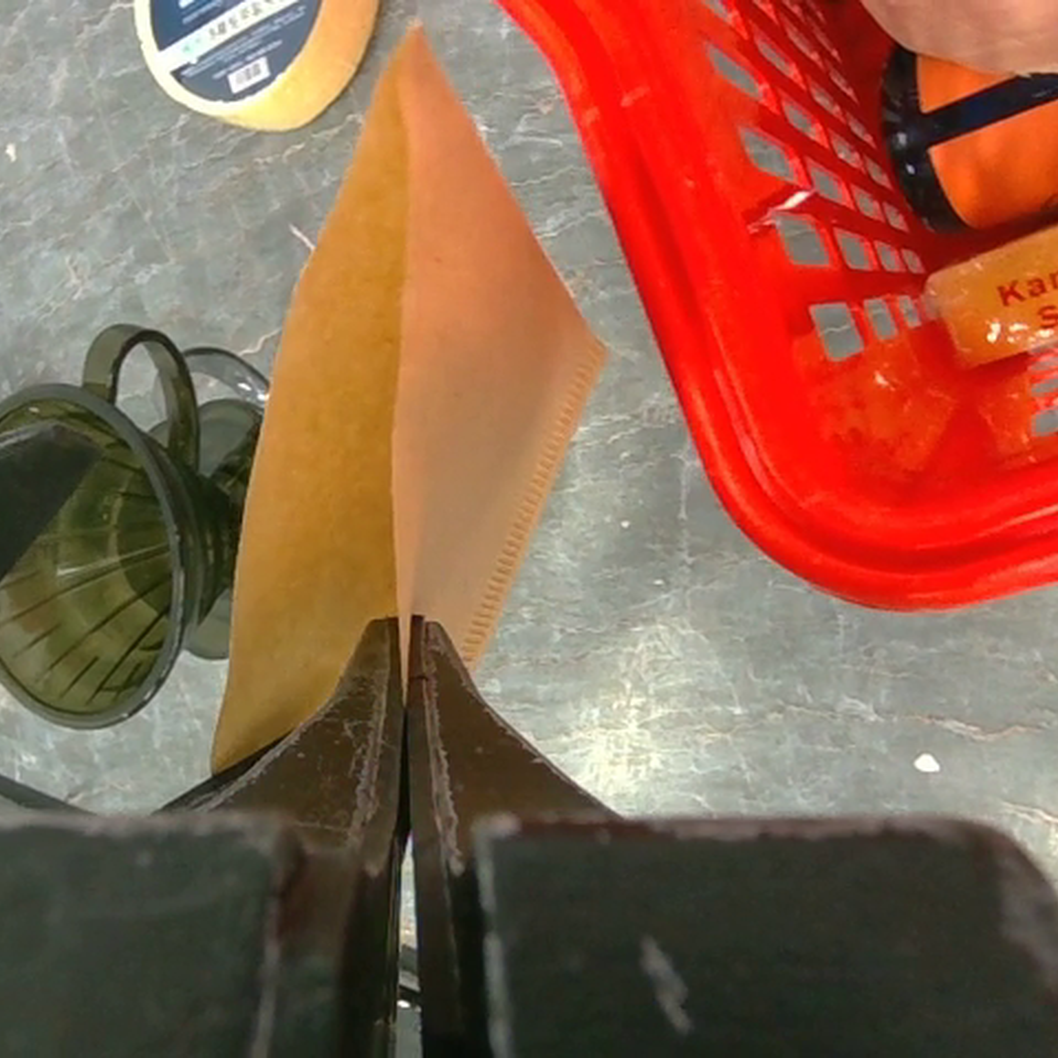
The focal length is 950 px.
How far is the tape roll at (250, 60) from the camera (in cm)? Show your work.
Actual size: about 9.5 cm
Edge pixels: (146, 65), (358, 65)
Apparent size = 358 - 146 = 212 px
Depth = focal length * actual size / apparent size = 950 * 9.5 / 212 = 42.6 cm
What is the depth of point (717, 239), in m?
0.120
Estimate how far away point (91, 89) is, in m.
0.490
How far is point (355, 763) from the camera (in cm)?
8.9
